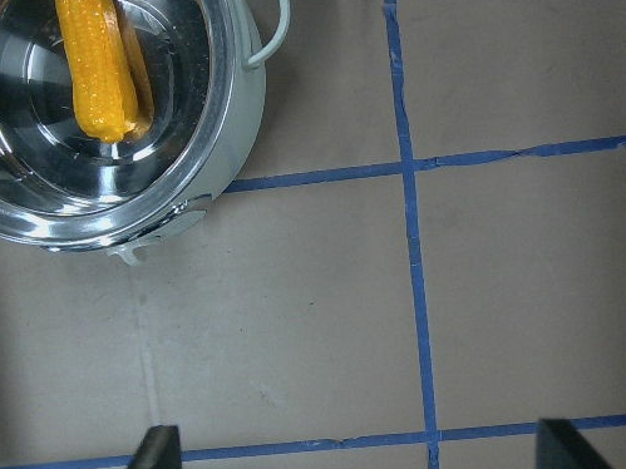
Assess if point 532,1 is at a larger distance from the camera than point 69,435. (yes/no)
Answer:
no
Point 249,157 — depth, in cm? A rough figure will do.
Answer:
50
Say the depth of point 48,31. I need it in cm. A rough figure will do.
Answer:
45
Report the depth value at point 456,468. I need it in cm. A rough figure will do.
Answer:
52
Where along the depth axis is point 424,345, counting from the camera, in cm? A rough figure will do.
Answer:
51
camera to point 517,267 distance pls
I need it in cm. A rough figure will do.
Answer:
49
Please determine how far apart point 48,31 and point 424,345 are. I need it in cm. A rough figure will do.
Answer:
40
